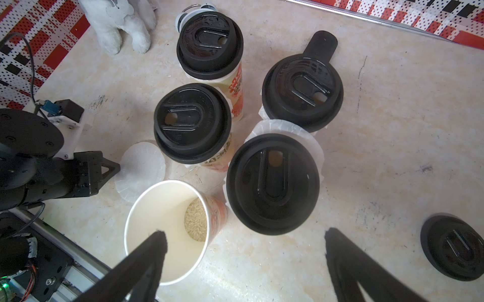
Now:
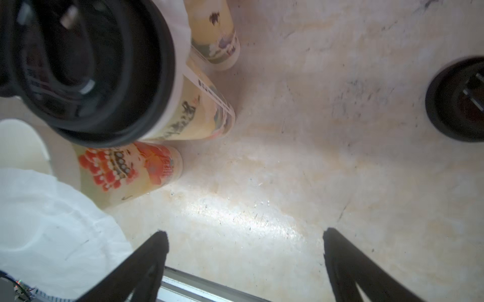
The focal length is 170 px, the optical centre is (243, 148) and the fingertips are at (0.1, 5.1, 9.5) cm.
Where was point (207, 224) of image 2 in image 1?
[234, 284]
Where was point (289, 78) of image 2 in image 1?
[328, 182]
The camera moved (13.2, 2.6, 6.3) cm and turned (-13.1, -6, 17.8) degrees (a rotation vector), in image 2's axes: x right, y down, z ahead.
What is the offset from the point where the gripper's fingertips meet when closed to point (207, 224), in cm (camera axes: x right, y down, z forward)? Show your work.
Same point in image 1: (234, 284)
Lens distortion: small
Corrected for the turn = (234, 284) rotated by (13.1, 6, -17.8) degrees = (283, 225)
Parallax in x = 283 - 207 = 76 px
Pixels from centre = 283 - 243 = 40 px
Depth = (focal length * move right - pixels from centre * move ahead) / parallax = (170 * 13.2 - 40 * 6.3) / 76 = (2244 - 252) / 76 = 1992 / 76 = 26.2 cm
Right of the camera ≈ -5.6 cm
Down from the camera ≈ 11.0 cm
From the fingertips = (right, down, depth) - fingertips = (-5.6, 11.0, 26.2) - (0.1, 5.1, 9.5) = (-5.7, 5.9, 16.7) cm
Between the fingers? no
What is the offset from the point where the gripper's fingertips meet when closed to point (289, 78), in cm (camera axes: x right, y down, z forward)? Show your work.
Same point in image 1: (328, 182)
Lens distortion: small
Corrected for the turn = (328, 182) rotated by (13.1, 6, -17.8) degrees = (352, 112)
Parallax in x = 352 - 289 = 63 px
Pixels from centre = 352 - 243 = 109 px
Depth = (focal length * move right - pixels from centre * move ahead) / parallax = (170 * 13.2 - 109 * 6.3) / 63 = (2244 - 686.7) / 63 = 1557.3 / 63 = 24.7 cm
Right of the camera ≈ 6.6 cm
Down from the camera ≈ -9.4 cm
From the fingertips = (right, down, depth) - fingertips = (6.6, -9.4, 24.7) - (0.1, 5.1, 9.5) = (6.5, -14.5, 15.2) cm
Between the fingers? no
